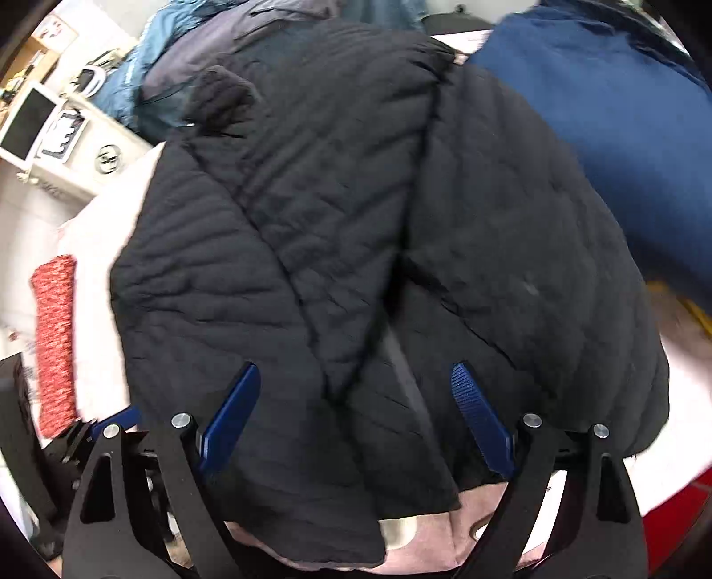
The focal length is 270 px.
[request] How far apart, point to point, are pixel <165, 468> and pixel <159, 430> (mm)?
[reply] Approximately 17 mm.
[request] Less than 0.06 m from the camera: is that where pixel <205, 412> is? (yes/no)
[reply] no
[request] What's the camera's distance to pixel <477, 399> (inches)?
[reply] Depth: 3.5 in.
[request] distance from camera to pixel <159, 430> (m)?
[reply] It's about 0.061 m away.
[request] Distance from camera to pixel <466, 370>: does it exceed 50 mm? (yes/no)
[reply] yes
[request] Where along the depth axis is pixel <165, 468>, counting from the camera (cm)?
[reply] Pixel <165, 468> sits about 4.8 cm away.
